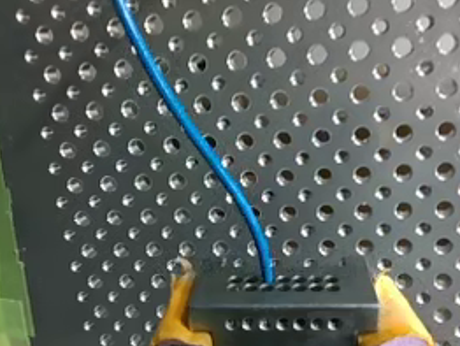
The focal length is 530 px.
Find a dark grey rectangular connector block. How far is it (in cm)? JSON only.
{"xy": [309, 311], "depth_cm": 12.1}
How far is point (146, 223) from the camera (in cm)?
30.0
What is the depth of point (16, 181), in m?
0.30
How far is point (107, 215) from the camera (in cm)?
30.2
